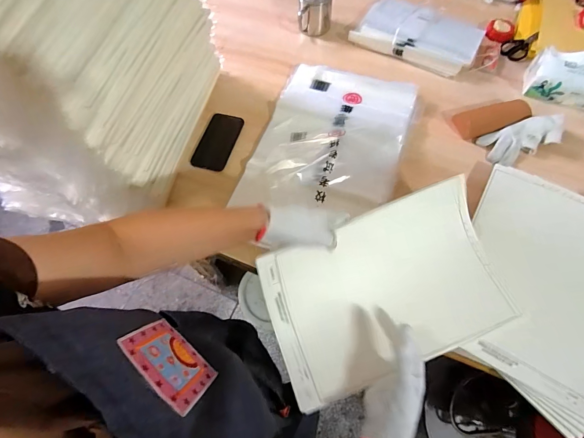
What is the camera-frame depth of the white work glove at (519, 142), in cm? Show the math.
Edge pixels: (486, 155), (563, 124)
Real size parallel to the image plane: about 17.5 cm
Size in the image = sqrt((563 - 486)^2 + (155 - 124)^2) = 83 px
Focal length: about 320 px
Depth = focal length * real size / size in the image = 320 * 17.5 / 83 = 67.5 cm
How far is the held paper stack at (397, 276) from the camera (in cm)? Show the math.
Edge pixels: (277, 340), (484, 253)
Real size parallel to the image plane: about 33.7 cm
Size in the image = sqrt((484 - 277)^2 + (340 - 253)^2) = 225 px
Depth = focal length * real size / size in the image = 320 * 33.7 / 225 = 47.9 cm
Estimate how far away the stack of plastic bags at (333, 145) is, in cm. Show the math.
Edge pixels: (359, 74), (275, 248)
Real size parallel to the image plane: about 41.4 cm
Size in the image = sqrt((359 - 275)^2 + (248 - 74)^2) = 193 px
Depth = focal length * real size / size in the image = 320 * 41.4 / 193 = 68.6 cm
